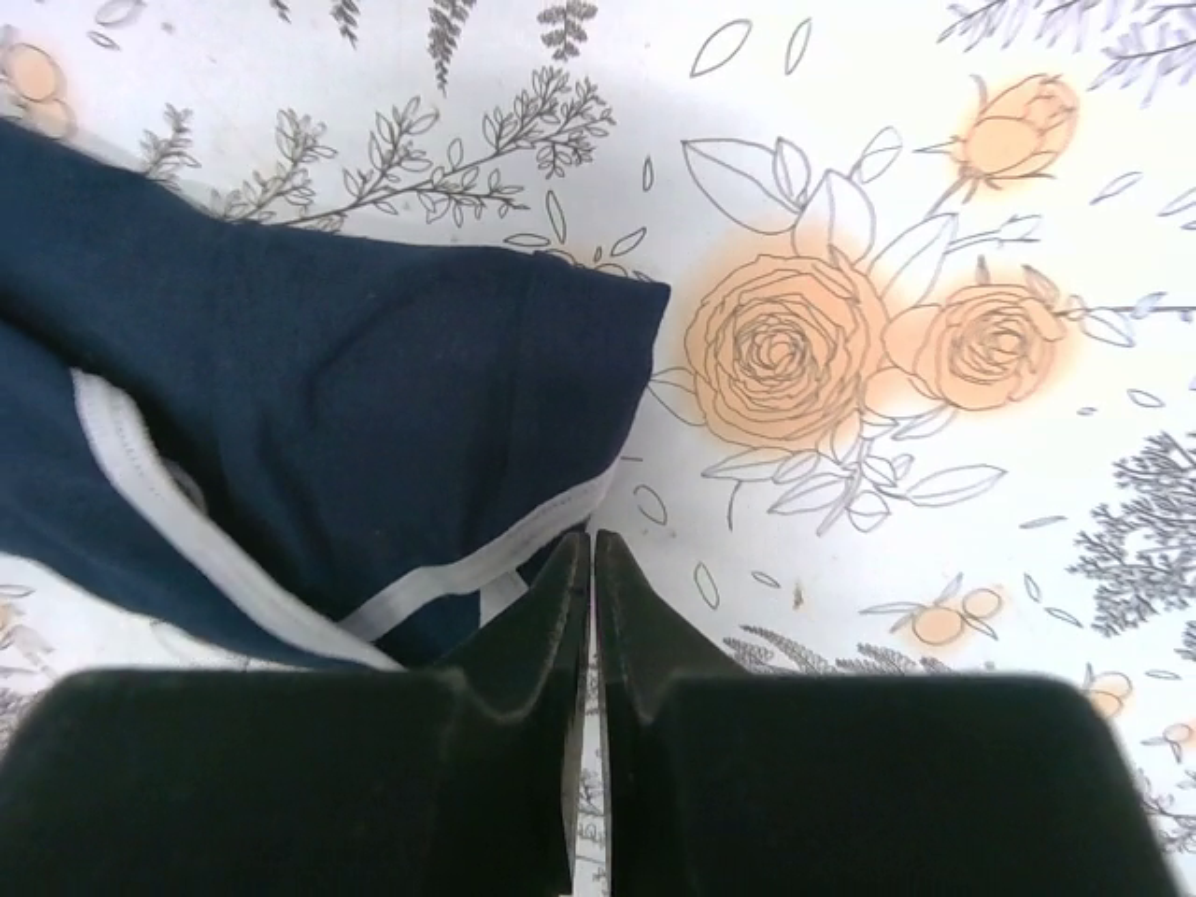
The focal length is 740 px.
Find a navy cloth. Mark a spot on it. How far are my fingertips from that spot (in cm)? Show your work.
Where the fingertips would meet: at (591, 551), depth ≈ 14.9 cm
Navy cloth: at (370, 402), depth ≈ 14.0 cm
Forward = object depth - fingertip depth = 14.0 - 14.9 = -0.9 cm
Right of the fingertips ≈ -4.2 cm
Down from the fingertips ≈ -2.9 cm
Total distance = √(forward² + right² + down²) = √((-0.9)² + (-4.2)² + (-2.9)²) = 5.2 cm
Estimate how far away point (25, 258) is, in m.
0.131
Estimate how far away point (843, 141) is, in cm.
13.3
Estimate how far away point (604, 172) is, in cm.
13.8
